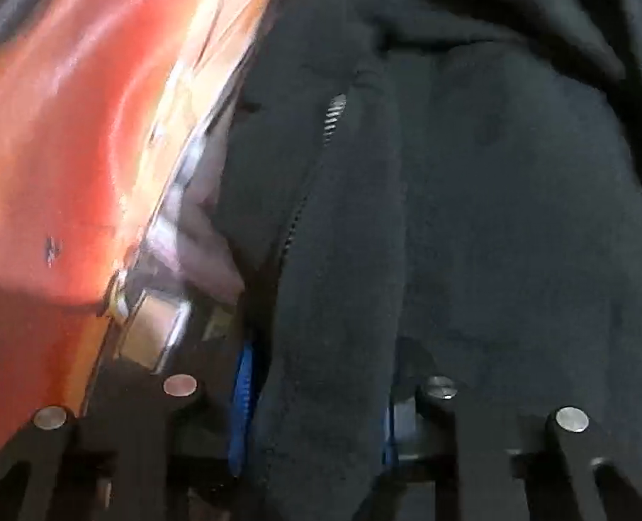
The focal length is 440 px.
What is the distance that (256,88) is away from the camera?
14.7cm

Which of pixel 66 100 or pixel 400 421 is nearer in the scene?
pixel 400 421

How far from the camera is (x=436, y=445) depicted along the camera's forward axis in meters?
0.07

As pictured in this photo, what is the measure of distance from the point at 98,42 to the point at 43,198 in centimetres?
6.4

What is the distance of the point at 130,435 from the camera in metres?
0.07

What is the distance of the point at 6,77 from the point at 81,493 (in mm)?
146

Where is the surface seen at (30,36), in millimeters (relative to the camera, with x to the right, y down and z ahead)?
(-113, -82, 124)

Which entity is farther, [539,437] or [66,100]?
[66,100]

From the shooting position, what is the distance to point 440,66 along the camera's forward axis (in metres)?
0.18

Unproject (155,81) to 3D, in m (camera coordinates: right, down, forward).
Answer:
(-0.063, -0.067, 0.147)

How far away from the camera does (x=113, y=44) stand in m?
0.14

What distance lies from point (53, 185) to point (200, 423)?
0.11 meters

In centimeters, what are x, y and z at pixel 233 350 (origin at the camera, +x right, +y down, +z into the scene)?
(-1.9, 2.0, 9.5)

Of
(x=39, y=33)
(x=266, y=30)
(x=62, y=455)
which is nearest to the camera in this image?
(x=62, y=455)

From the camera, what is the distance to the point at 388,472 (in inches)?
2.88

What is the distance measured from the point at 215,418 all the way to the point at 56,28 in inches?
6.02

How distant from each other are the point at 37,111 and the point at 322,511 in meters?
0.16

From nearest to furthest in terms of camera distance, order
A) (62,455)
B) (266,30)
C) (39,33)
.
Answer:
(62,455) < (39,33) < (266,30)

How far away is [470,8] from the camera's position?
0.597ft

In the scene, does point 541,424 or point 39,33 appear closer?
point 541,424

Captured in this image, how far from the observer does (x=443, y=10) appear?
18.0 centimetres

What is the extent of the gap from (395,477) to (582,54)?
0.693ft

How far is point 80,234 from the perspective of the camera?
138 mm
